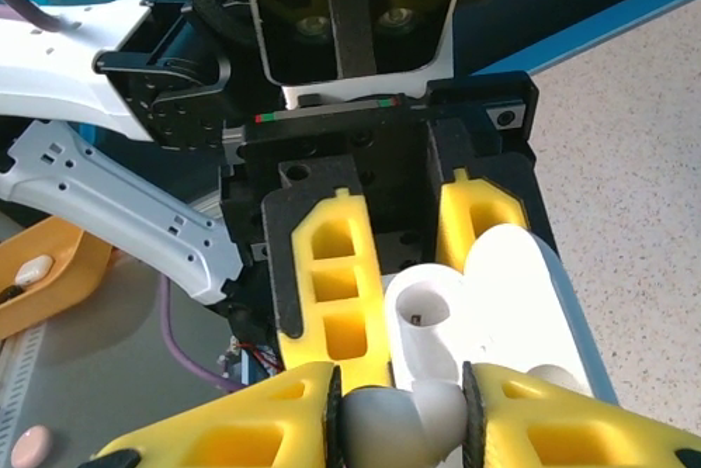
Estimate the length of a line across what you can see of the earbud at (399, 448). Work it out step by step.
Real size ≈ 1.7 cm
Edges: (344, 450), (456, 447)
Size in pixels = sqrt((456 - 344)^2 + (450 - 447)^2) = 112 px
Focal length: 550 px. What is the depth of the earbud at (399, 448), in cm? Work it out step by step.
Distance = focal length * real size / size in pixels = 550 * 1.7 / 112 = 8.3 cm
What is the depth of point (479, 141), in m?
0.154
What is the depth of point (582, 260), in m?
0.526
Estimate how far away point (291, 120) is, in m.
0.154
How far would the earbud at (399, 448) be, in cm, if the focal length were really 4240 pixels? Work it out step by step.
Distance = focal length * real size / size in pixels = 4240 * 1.7 / 112 = 64.4 cm
